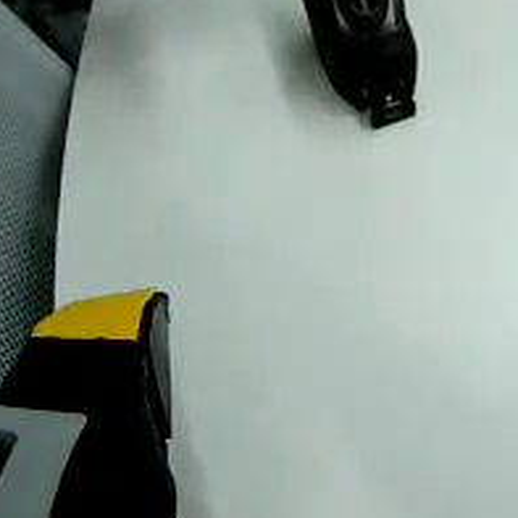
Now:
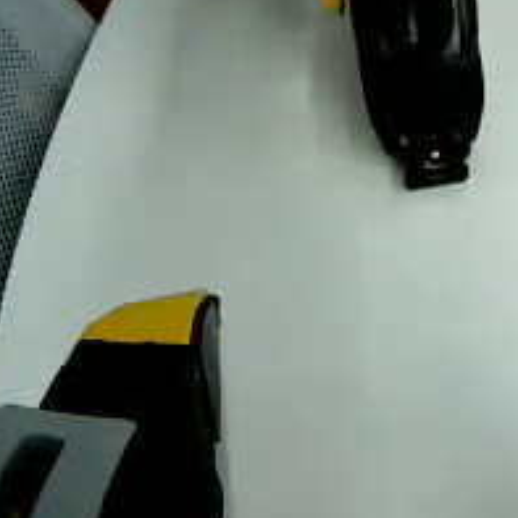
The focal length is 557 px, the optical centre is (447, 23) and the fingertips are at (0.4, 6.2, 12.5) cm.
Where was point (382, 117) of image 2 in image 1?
[342, 79]
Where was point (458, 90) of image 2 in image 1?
[397, 50]
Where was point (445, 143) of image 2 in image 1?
[395, 88]
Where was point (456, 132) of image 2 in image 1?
[401, 80]
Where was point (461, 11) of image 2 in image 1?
out of view
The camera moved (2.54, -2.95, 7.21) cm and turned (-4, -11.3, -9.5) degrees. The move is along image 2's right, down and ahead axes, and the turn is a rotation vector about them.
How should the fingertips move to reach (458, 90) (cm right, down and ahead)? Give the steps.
In image 1: (397, 50)
Lens distortion: small
Without the rotation = (397, 50) rotated by (4, 11.3, 9.5) degrees = (506, 12)
Shift in y = 12 - 90 = -78 px
Pixels from centre = 12 - 23 = -11 px
Depth = (focal length * move down - pixels from centre * move ahead) / shift = (557 * (-2.95) - (-11) * 7.21) / (-78) = (-1643.15 - (-79.31)) / (-78) = -1563.84 / (-78) = 20.0 cm
Right of the camera = (x - centre x) * depth / focal length = (458 - 447) * 20.0 / 557 = 0.4 cm
Down from the camera = (y - centre y) * depth / focal length = (90 - 23) * 20.0 / 557 = 2.4 cm
Offset = (right, down, depth) - fingertips = (0.4, 2.4, 20.0) - (0.4, 6.2, 12.5) = (0.0, -3.8, 7.5) cm
Between the fingers? no
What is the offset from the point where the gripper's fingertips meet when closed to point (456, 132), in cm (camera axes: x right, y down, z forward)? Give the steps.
In image 1: (401, 80)
Lens distortion: small
Without the rotation = (401, 80) rotated by (4, 11.3, 9.5) degrees = (505, 42)
Shift in y = 42 - 132 = -90 px
Pixels from centre = 42 - 23 = 19 px
Depth = (focal length * move down - pixels from centre * move ahead) / shift = (557 * (-2.95) - 19 * 7.21) / (-90) = (-1643.15 - 136.99) / (-90) = -1780.14 / (-90) = 19.8 cm
Right of the camera = (x - centre x) * depth / focal length = (456 - 447) * 19.8 / 557 = 0.3 cm
Down from the camera = (y - centre y) * depth / focal length = (132 - 23) * 19.8 / 557 = 3.9 cm
Offset = (right, down, depth) - fingertips = (0.3, 3.9, 19.8) - (0.4, 6.2, 12.5) = (-0.1, -2.3, 7.3) cm
Between the fingers? no
